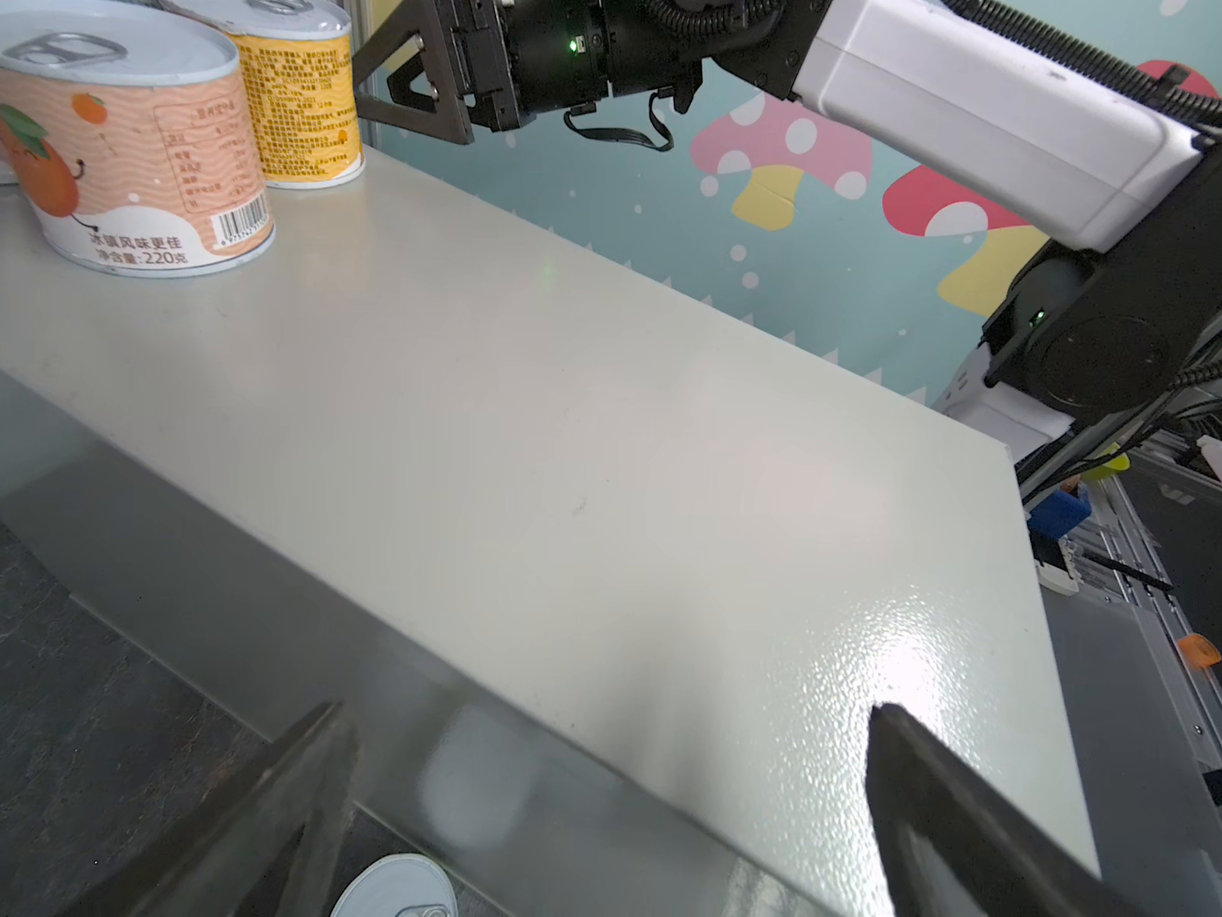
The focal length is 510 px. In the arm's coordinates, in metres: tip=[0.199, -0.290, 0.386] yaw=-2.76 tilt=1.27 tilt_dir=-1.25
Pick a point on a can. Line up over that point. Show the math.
Can: at (111, 90)
Going straight down, the gripper lands at: (576, 785)
Gap right in the image ≈ -0.157 m
Gap up in the image ≈ 0.147 m
Image right, in the arm's axes = (cos(yaw), sin(yaw)) = (cos(-2.76), sin(-2.76)) = (-0.928, -0.372)
Image up, in the arm's axes = (-sin(yaw), cos(yaw)) = (0.372, -0.928)
Move = gap right × image right + gap up × image up = -0.157 × (-0.928, -0.372) + 0.147 × (0.372, -0.928) = (0.200, -0.078) m
New position = tip + move = (0.199, -0.290) + (0.200, -0.078) = (0.399, -0.368) m
Length of the move = √(0.200² + (-0.078)²) = 0.215 m
Lined up already (within 0.02 m)? 0.215 ≥ 0.02, so no
